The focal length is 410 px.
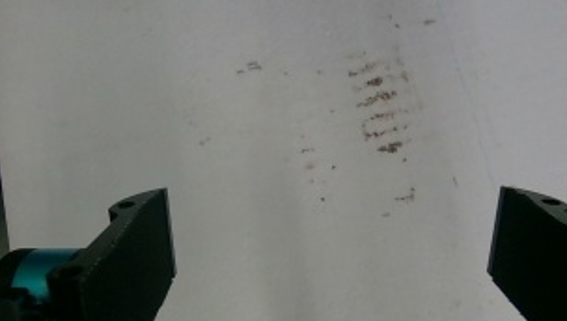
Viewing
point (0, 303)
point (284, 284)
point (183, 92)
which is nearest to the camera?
point (0, 303)

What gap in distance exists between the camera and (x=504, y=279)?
95 mm

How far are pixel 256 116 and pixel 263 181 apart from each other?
0.043 metres

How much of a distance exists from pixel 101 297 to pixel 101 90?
8.68 inches

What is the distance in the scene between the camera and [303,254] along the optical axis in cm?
24.7

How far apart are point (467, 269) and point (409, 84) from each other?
0.126 meters

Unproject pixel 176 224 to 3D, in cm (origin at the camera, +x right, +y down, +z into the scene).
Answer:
(-6.5, 3.9, 24.6)

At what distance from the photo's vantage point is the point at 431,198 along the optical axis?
260mm

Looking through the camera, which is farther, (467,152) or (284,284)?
(467,152)

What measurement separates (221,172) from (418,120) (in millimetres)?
134

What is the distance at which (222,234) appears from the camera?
0.246 metres

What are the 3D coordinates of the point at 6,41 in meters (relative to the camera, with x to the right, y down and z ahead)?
(-0.176, -0.075, 0.263)

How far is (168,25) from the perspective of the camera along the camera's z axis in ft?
0.895

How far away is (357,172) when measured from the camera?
0.260 meters

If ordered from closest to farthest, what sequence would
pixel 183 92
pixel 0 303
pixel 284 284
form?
pixel 0 303 → pixel 284 284 → pixel 183 92

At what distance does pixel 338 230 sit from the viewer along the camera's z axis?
9.90 inches

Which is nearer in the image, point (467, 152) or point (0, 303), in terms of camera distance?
point (0, 303)

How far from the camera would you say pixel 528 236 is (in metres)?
0.087

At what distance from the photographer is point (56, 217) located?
0.241 meters

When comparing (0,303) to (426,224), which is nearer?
(0,303)

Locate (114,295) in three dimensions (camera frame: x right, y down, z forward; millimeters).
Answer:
(-31, 25, 73)

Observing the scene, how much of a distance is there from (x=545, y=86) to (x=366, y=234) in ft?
0.545

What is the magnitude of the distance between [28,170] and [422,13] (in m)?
0.277
